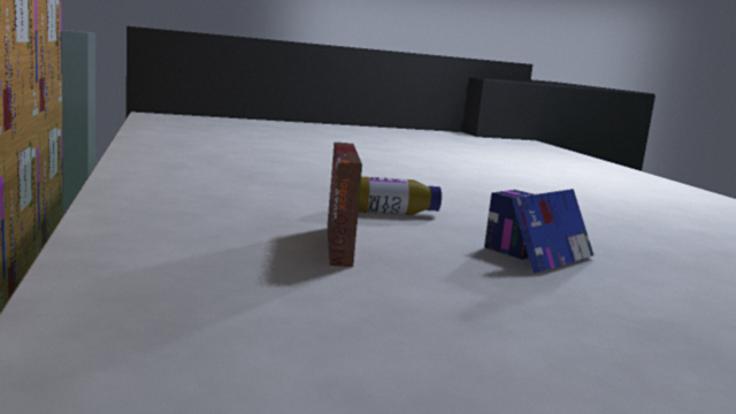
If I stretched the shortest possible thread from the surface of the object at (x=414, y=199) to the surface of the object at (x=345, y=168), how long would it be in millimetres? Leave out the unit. 65
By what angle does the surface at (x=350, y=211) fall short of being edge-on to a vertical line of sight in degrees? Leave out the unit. 0
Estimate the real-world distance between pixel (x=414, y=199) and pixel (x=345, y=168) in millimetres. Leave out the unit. 228
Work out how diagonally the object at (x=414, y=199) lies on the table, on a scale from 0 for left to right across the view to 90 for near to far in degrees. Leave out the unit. 8
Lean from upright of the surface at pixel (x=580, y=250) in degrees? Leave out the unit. 28
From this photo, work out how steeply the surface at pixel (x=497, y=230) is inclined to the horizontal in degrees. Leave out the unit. 90
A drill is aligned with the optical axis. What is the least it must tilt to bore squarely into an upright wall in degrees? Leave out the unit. 13
